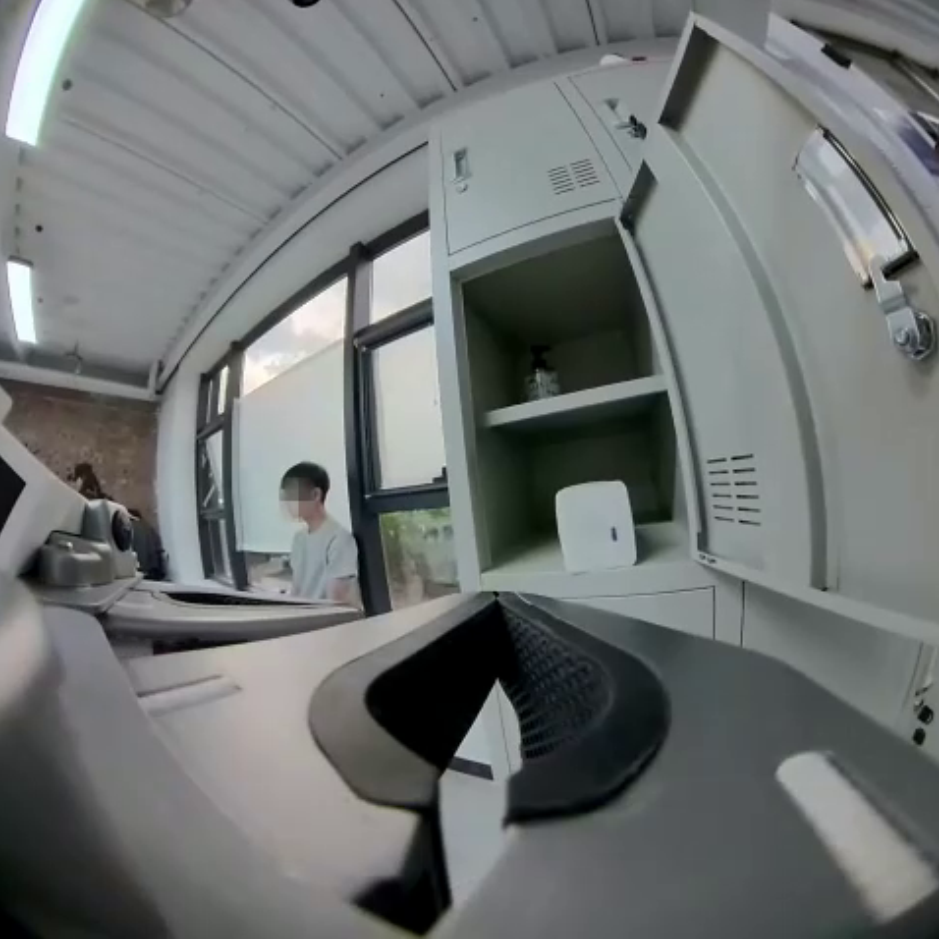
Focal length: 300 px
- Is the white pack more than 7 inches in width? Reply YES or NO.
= NO
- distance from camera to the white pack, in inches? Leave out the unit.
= 11.6
